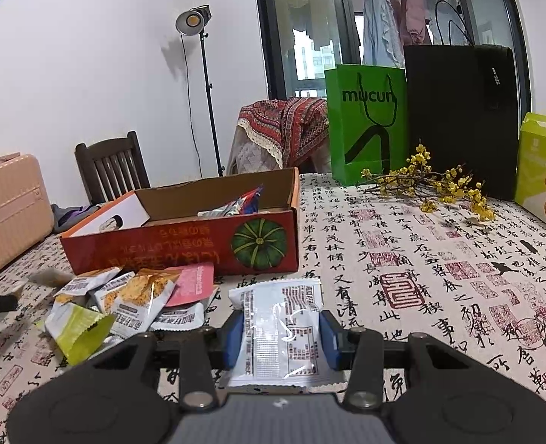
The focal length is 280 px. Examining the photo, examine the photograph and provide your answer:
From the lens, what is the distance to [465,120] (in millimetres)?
448

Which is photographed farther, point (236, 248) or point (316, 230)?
point (316, 230)

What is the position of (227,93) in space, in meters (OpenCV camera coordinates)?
(-0.315, -0.879, 1.765)

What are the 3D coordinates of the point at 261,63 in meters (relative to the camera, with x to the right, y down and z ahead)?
(-0.090, -1.149, 1.801)

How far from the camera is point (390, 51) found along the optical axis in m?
2.057

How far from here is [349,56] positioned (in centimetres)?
174.7

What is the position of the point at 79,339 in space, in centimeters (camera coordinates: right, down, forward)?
(-15.1, 8.6, 16.5)

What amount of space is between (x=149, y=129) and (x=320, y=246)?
1.440 meters

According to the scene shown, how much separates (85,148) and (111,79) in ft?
1.453

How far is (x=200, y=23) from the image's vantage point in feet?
4.597

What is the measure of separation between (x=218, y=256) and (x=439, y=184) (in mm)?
387

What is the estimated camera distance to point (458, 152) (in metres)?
0.481

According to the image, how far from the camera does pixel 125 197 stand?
1.614 feet

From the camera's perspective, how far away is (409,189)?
0.478 metres

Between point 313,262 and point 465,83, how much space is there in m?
0.489

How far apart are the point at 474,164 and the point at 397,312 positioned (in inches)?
17.47

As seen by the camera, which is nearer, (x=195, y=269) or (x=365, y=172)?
(x=195, y=269)

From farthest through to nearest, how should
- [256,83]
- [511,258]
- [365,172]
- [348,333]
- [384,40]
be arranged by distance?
1. [384,40]
2. [256,83]
3. [365,172]
4. [511,258]
5. [348,333]

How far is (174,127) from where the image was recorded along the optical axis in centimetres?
172.8

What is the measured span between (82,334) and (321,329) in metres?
0.182

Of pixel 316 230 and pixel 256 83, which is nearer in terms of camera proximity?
pixel 316 230

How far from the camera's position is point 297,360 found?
4.32 inches

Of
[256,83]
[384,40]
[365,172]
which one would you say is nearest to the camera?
[365,172]
